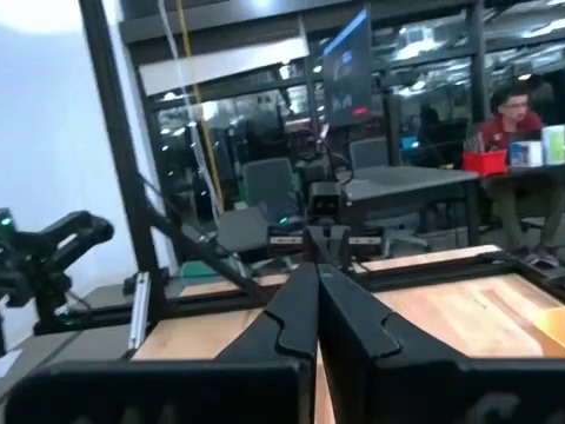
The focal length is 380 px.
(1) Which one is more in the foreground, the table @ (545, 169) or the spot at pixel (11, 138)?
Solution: The table @ (545, 169)
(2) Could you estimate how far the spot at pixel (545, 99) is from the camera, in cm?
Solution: 304.1 centimeters
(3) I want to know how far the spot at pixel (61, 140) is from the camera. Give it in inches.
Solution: 124.1 inches
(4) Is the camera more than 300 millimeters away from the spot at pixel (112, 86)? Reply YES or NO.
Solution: YES
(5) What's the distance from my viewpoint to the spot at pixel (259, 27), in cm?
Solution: 353.8 centimeters
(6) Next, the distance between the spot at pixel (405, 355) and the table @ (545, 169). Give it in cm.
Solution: 273.4 centimeters
